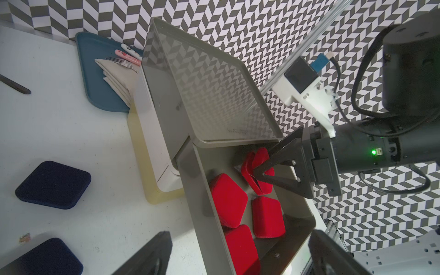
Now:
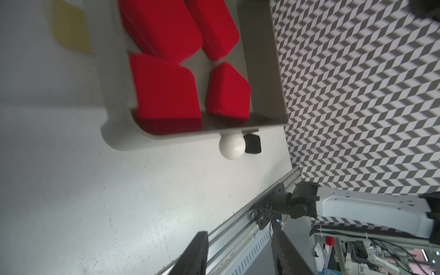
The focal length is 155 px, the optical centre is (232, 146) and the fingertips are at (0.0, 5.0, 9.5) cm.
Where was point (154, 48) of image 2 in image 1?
[229, 225]
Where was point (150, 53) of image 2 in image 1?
[229, 229]
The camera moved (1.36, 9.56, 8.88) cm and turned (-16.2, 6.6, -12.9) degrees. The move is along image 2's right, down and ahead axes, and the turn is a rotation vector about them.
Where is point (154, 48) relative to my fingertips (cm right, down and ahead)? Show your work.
In image 1: (229, 225)
Lens distortion: small, but non-square pixels can throw off triangulation
Depth: about 11.9 cm
Right of the camera: about -6.1 cm
Down from the camera: about -7.1 cm
From the fingertips = (right, down, depth) - fingertips = (-6.1, -7.1, 11.9) - (0.0, 5.0, 9.5) = (-6.1, -12.1, 2.4) cm
Would closing now pinch that exact spot? no
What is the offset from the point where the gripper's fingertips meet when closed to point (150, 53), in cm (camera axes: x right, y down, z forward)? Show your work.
In image 1: (229, 229)
Lens distortion: small, but non-square pixels can throw off triangulation
Depth: about 12.3 cm
Right of the camera: about -6.5 cm
Down from the camera: about -7.0 cm
From the fingertips = (right, down, depth) - fingertips = (-6.5, -7.0, 12.3) - (0.0, 5.0, 9.5) = (-6.5, -12.0, 2.8) cm
Would closing now pinch that exact spot? no
